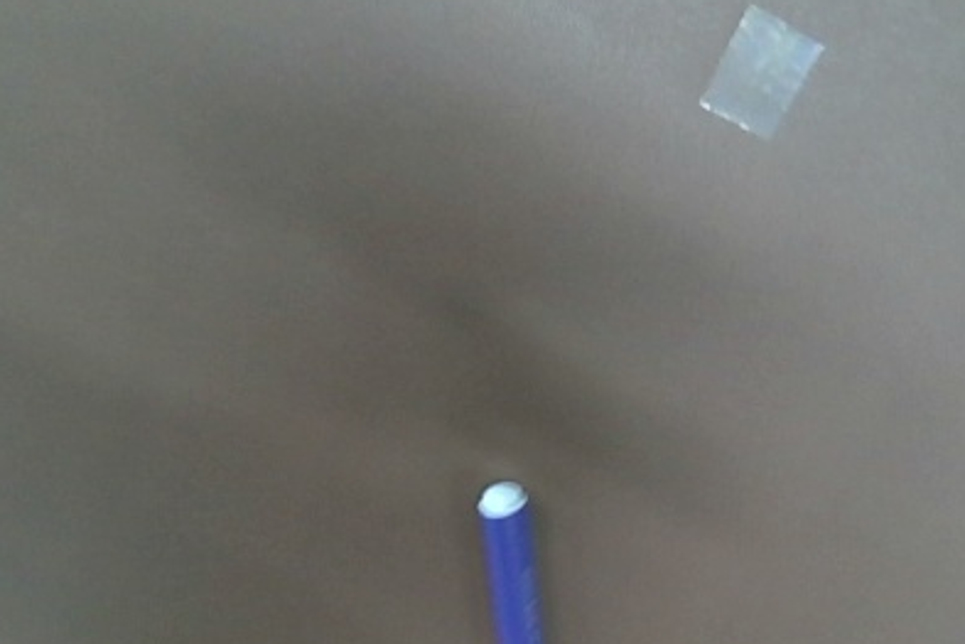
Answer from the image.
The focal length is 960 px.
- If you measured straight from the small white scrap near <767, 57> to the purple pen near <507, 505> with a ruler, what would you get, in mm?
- ~159mm
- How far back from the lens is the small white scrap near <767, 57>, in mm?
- ~268mm
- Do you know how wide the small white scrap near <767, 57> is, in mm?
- ~23mm
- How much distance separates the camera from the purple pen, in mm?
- ~320mm
